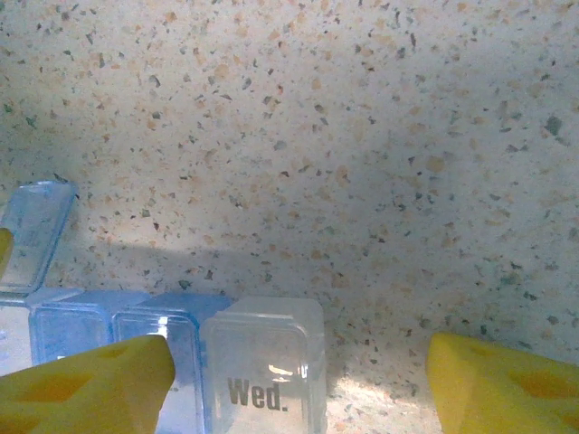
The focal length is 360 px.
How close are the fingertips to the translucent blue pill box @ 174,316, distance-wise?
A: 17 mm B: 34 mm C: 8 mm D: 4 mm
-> B
